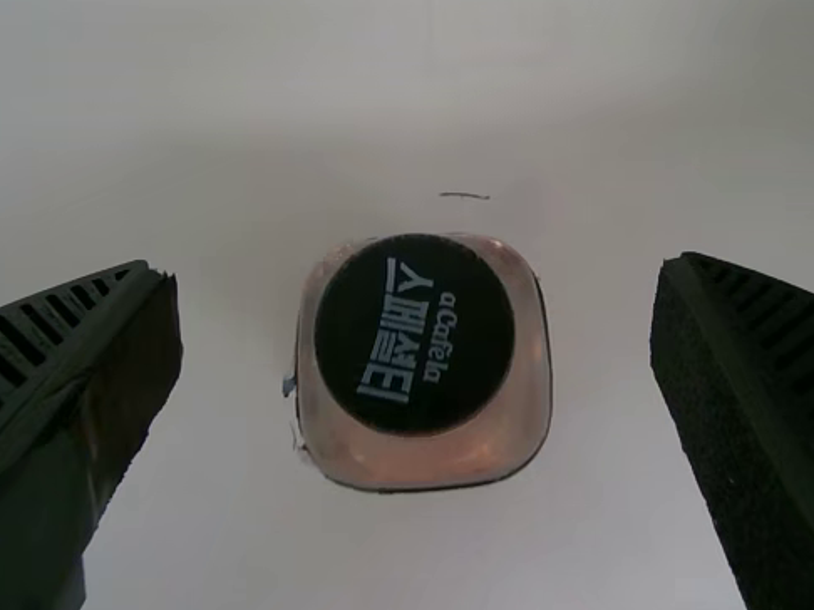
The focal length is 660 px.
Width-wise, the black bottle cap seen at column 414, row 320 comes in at 0.037m.
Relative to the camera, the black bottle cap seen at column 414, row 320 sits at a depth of 0.124m.
